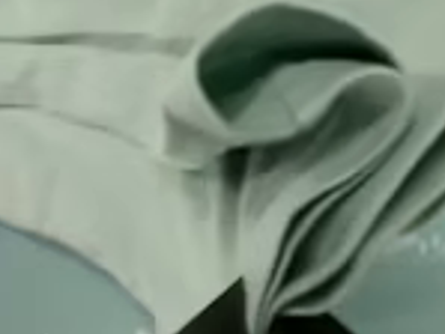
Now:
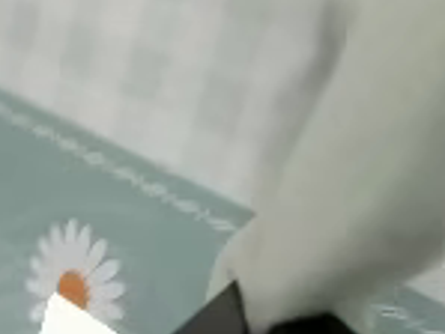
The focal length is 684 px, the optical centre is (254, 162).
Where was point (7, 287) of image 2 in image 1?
out of view
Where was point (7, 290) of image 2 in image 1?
out of view
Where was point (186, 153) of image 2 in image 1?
out of view
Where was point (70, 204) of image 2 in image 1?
out of view
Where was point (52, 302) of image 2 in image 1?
out of view
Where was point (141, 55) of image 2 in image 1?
out of view
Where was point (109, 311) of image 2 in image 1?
out of view
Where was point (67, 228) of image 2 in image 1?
out of view
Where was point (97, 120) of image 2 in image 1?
out of view
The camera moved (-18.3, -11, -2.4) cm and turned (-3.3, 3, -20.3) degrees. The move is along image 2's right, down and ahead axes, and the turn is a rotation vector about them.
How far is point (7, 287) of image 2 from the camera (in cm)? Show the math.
Match in image 1: out of view, so can't triangulate
Depth by eye ≈ 65.6 cm
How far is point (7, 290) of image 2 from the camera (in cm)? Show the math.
Match in image 1: out of view, so can't triangulate
Depth by eye ≈ 65.6 cm
